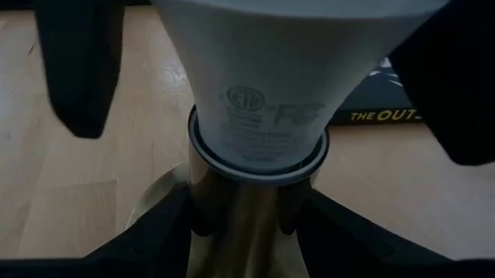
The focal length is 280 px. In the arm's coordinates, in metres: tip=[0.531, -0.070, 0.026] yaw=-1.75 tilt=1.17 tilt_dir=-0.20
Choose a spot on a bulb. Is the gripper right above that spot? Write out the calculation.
Bulb: at (280, 48)
Where the gripper would land: (237, 234)
Error right in the picture ≈ -0.003 m
Error up in the picture ≈ -0.022 m (as if seen from straight overhead; perspective puts the point's pixel above the landing spot)
Picture right, in the arm's axes = (cos(yaw), sin(yaw)) = (cos(-1.75), sin(-1.75)) = (-0.178, -0.984)
Picture up, in the arm's axes = (-sin(yaw), cos(yaw)) = (0.984, -0.178)
Move = error right × picture right + error up × picture up = -0.003 × (-0.178, -0.984) + (-0.022) × (0.984, -0.178) = (-0.021, 0.007) m
Target = tip + move = (0.531, -0.070) + (-0.021, 0.007) = (0.510, -0.063) m
Distance to move = √((-0.021)² + 0.007²) = 0.022 m
Lined up (within 0.02 m)? 0.022 ≥ 0.02, so no
